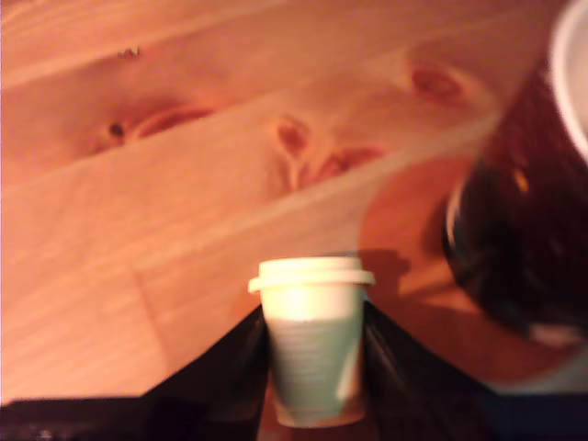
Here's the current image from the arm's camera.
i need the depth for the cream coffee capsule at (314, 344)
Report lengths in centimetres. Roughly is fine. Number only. 10
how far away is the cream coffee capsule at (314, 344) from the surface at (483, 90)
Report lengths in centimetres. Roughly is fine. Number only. 14
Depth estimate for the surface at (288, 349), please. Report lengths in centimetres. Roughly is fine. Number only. 11
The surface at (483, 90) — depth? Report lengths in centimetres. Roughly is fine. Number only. 18
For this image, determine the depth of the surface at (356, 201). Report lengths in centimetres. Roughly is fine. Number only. 16
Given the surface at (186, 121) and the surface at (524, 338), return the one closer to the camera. surface at (524, 338)
